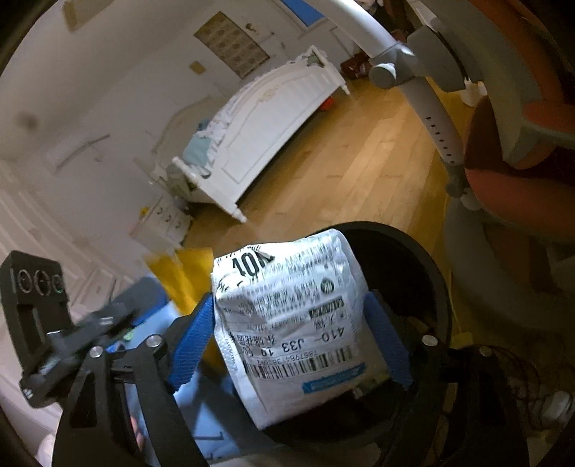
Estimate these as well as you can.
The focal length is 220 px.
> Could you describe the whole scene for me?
The view is tilted, looking down at a room with a wooden floor and pale walls, with a white bed-like piece of furniture in the background. In front, black gripper fingers with blue pads hold a crumpled white packet above a round dark bin. Part of a chair with reddish-brown padding and grey supports is on the right.
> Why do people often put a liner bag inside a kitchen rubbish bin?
It keeps the bin clean and makes the rubbish easier to carry out.
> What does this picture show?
A gripper with blue pads holds a crumpled white packet with printed text and a barcode over a round dark bin on a wooden floor.
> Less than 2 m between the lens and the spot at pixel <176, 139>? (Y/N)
N
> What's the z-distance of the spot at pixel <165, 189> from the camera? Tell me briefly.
3.0 m or so.
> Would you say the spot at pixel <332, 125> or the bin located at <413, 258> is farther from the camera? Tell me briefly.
The spot at pixel <332, 125>, I'd say.
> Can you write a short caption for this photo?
A robotic gripper holds a white packet above a dark bin.
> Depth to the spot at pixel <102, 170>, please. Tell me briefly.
About 2.2 m.
